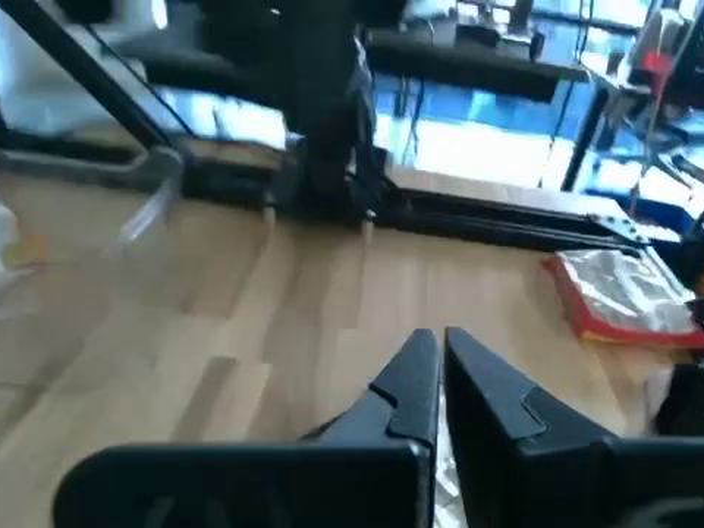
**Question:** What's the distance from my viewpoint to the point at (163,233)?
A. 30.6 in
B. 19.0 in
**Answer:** B.

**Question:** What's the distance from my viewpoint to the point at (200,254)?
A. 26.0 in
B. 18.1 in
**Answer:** B.

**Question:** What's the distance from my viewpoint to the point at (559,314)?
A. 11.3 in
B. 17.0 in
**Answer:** B.

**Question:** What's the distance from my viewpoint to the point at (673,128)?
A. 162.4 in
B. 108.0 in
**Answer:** B.

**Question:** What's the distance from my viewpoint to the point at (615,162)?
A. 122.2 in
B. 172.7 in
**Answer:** A.

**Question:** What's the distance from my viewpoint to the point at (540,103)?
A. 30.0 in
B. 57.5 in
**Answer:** A.

